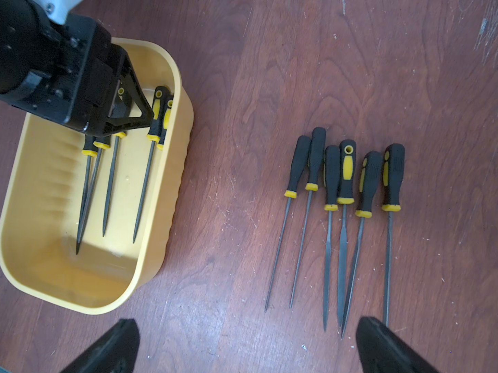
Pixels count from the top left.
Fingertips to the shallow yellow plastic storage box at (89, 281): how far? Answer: 0.24 m.
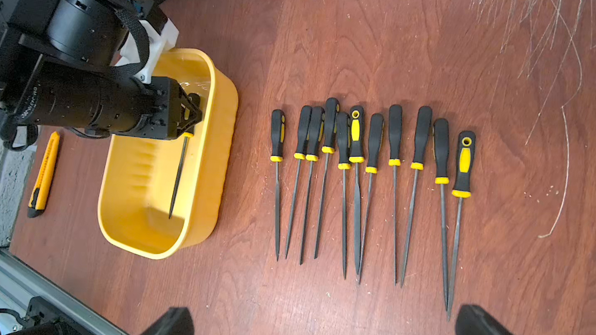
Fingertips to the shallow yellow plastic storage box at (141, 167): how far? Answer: 0.43 m.
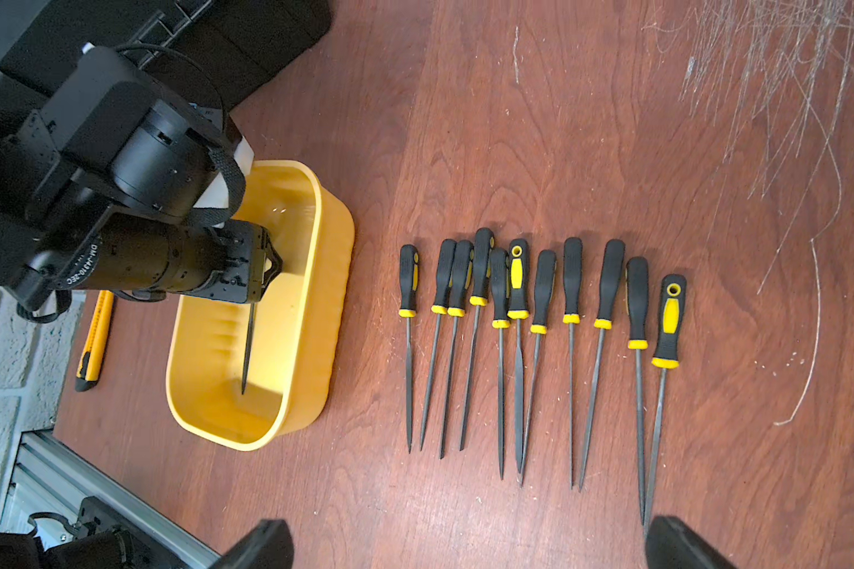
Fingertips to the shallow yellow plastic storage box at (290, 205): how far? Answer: 0.41 m.
